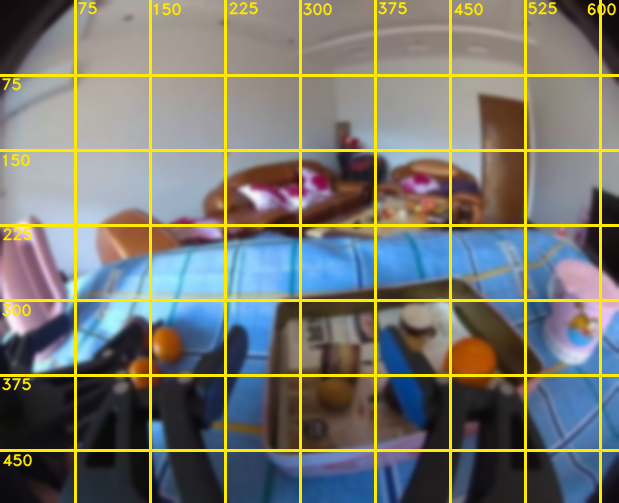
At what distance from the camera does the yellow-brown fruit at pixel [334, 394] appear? approx. 0.15 m
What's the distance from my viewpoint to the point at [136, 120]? approx. 1.43 m
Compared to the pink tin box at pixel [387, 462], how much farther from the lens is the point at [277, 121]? approx. 2.71 m
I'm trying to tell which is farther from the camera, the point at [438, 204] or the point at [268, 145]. the point at [268, 145]
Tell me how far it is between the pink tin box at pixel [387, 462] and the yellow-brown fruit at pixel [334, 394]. approx. 0.06 m
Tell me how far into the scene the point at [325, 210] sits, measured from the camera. approx. 2.41 m
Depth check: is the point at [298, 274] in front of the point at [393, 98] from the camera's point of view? yes
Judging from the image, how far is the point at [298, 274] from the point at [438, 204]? approx. 2.04 m
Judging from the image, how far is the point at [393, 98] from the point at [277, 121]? approx. 2.11 m
